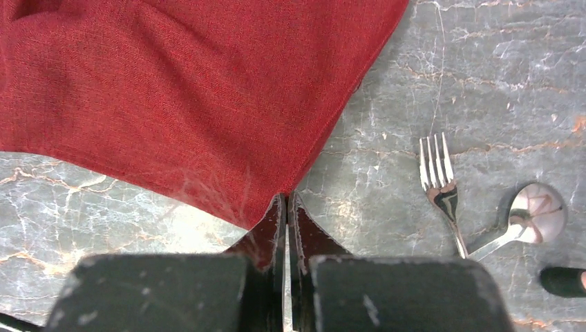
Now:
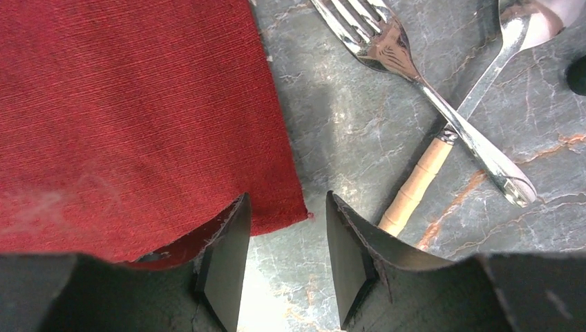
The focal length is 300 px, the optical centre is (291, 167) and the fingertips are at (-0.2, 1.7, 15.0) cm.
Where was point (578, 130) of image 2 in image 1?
[541, 318]
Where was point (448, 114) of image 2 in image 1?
[462, 254]
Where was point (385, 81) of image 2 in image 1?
[432, 216]
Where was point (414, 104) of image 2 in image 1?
[443, 239]
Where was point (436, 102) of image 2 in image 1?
[458, 243]
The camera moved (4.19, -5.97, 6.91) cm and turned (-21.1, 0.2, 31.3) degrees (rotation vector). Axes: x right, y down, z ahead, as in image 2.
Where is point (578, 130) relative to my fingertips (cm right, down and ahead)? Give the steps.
Match in image 1: (541, 318)
Lens distortion: small
Without the rotation = (541, 318) rotated by (21.1, -0.2, -31.3) degrees = (544, 60)
Parallax in y = 60 - 130 = -70 px
Pixels from centre = 60 - 167 = -107 px
Depth = (focal length × move down - pixels from centre × move ahead) / parallax = (300 × (-5.97) - (-107) × 6.91) / (-70) = (-1791 - (-739.37)) / (-70) = -1051.63 / (-70) = 15.0 cm
Right of the camera ≈ 14.5 cm
Down from the camera ≈ -1.9 cm
Offset = (right, down, depth) - fingertips = (14.5, -1.9, 15.0) - (-0.2, 1.7, 15.0) = (14.7, -3.6, 0.0) cm
Between the fingers? no
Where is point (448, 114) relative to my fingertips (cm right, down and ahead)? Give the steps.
Match in image 1: (462, 254)
Lens distortion: small
Without the rotation = (462, 254) rotated by (21.1, -0.2, -31.3) degrees = (455, 44)
Parallax in y = 44 - 114 = -70 px
Pixels from centre = 44 - 167 = -123 px
Depth = (focal length × move down - pixels from centre × move ahead) / parallax = (300 × (-5.97) - (-123) × 6.91) / (-70) = (-1791 - (-849.93)) / (-70) = -941.07 / (-70) = 13.4 cm
Right of the camera = (x - centre x) × depth / focal length = (448 - 291) × 13.4 / 300 = 7.0 cm
Down from the camera = (y - centre y) × depth / focal length = (114 - 167) × 13.4 / 300 = -2.4 cm
Offset = (right, down, depth) - fingertips = (7.0, -2.4, 13.4) - (-0.2, 1.7, 15.0) = (7.2, -4.1, -1.6) cm
Between the fingers? no
